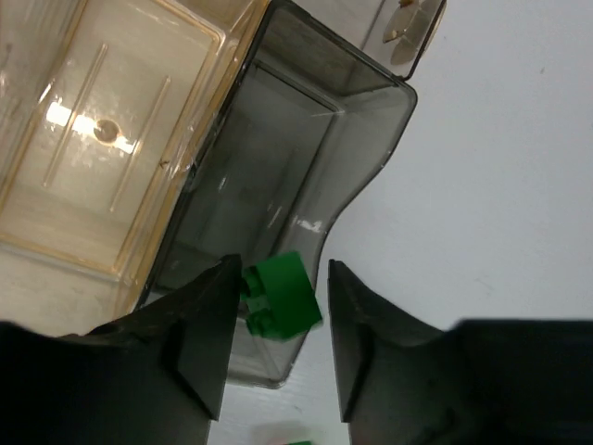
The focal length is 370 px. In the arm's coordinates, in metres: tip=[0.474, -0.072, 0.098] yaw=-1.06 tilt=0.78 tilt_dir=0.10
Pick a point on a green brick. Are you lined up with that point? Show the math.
Green brick: at (283, 295)
Going straight down, the gripper lands at: (281, 266)
Error right in the picture ≈ -0.003 m
Error up in the picture ≈ -0.009 m
Picture right, in the arm's axes = (cos(yaw), sin(yaw)) = (cos(-1.06), sin(-1.06)) = (0.489, -0.872)
Picture up, in the arm's axes = (-sin(yaw), cos(yaw)) = (0.872, 0.489)
Move = error right × picture right + error up × picture up = -0.003 × (0.489, -0.872) + (-0.009) × (0.872, 0.489) = (-0.009, -0.002) m
Goal = tip + move = (0.474, -0.072) + (-0.009, -0.002) = (0.465, -0.074) m
Distance to move = √((-0.009)² + (-0.002)²) = 0.009 m
Lined up (within 0.02 m)? 0.009 < 0.02, so yes
